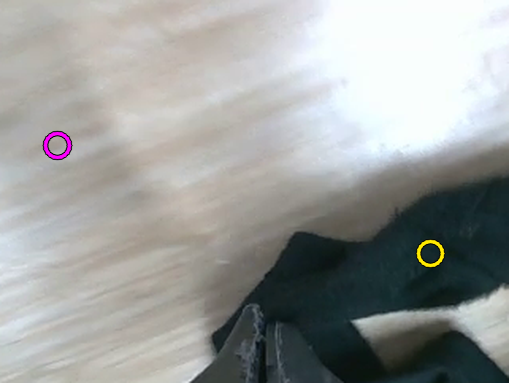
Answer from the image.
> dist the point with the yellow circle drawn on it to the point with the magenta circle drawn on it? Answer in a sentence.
Measured in 3D, the distance from the point with the yellow circle drawn on it to the point with the magenta circle drawn on it is 3.7 in.
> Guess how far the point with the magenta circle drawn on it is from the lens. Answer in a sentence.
The camera is separated from the point with the magenta circle drawn on it by 5.8 in.
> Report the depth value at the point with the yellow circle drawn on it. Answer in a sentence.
The depth of the point with the yellow circle drawn on it is 6.0 in.
